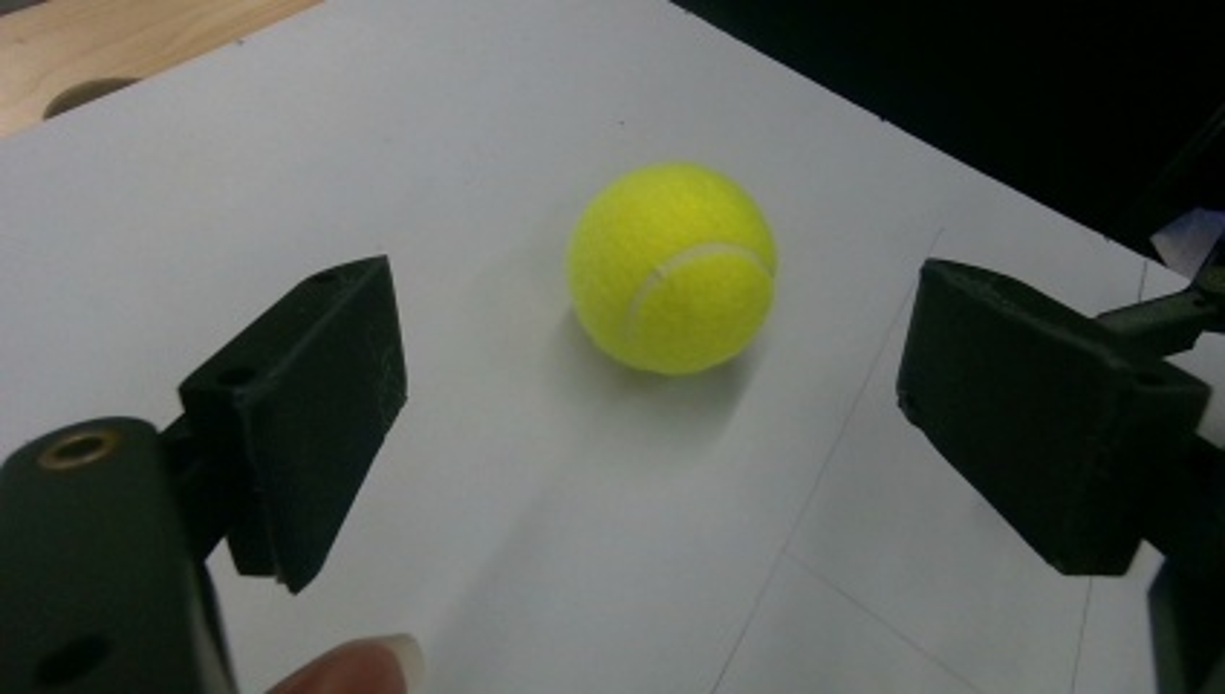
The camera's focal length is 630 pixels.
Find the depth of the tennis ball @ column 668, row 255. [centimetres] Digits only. 17.2
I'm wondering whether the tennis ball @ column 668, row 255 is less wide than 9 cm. Yes.
